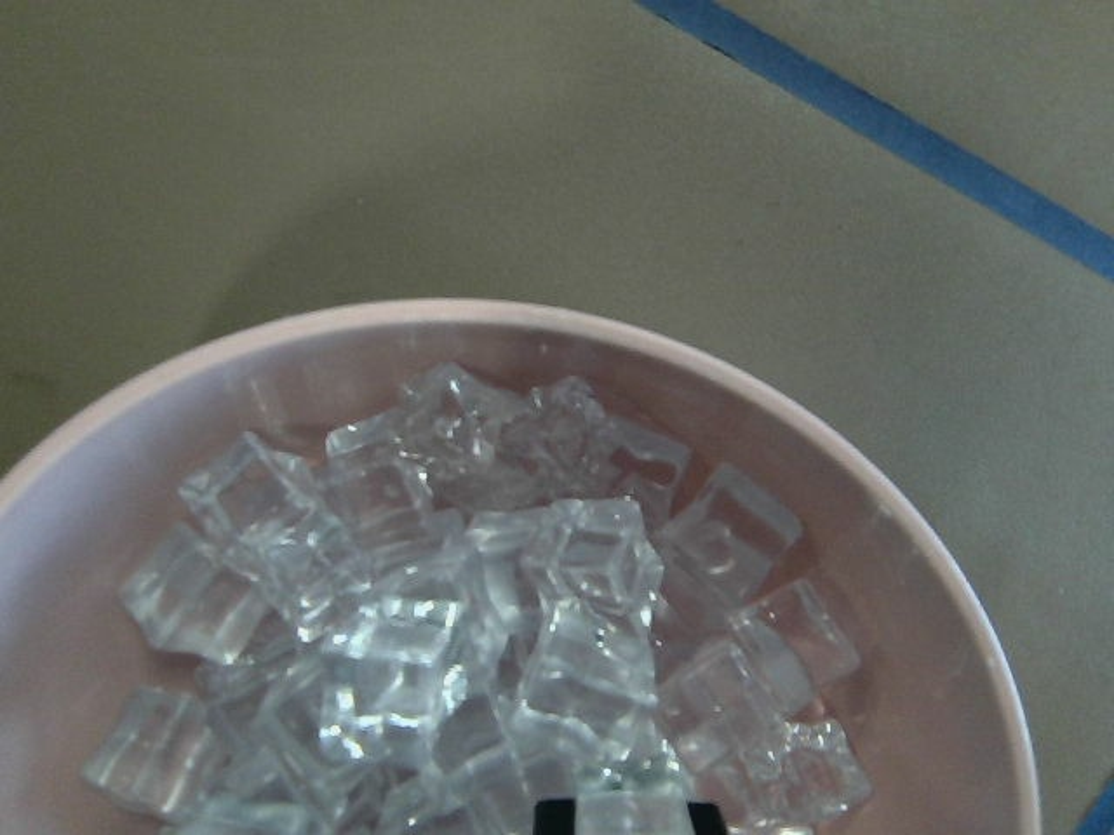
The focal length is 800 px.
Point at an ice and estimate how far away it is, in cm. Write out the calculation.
Location: (195, 607)
Endpoints: (145, 563), (243, 649)
Span in the image = √((243 - 145)² + (649 - 563)²) = 130 px
Actual span ≈ 2.9 cm
Distance = focal length × actual span / span in the image = 800 × 2.9 / 130 = 17.8 cm
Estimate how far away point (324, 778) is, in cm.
16.4
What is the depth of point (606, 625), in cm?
17.3
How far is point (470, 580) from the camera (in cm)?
17.3
